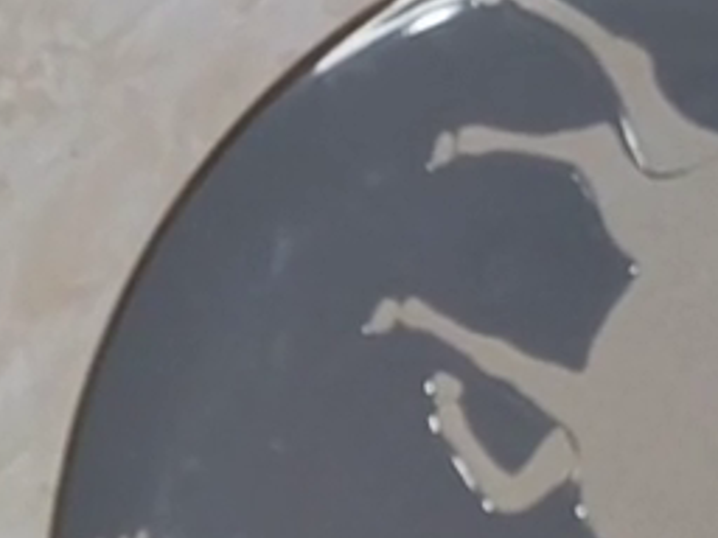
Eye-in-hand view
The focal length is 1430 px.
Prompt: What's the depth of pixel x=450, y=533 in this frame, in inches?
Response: Around 9.4 in.

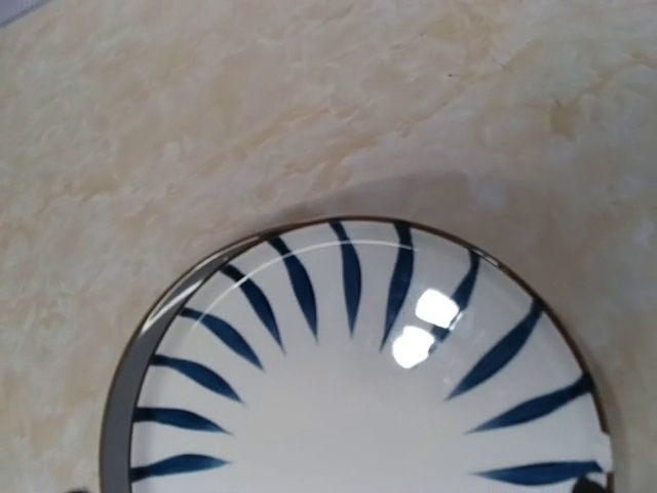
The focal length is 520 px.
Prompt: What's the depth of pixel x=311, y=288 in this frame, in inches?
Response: Around 8.8 in.

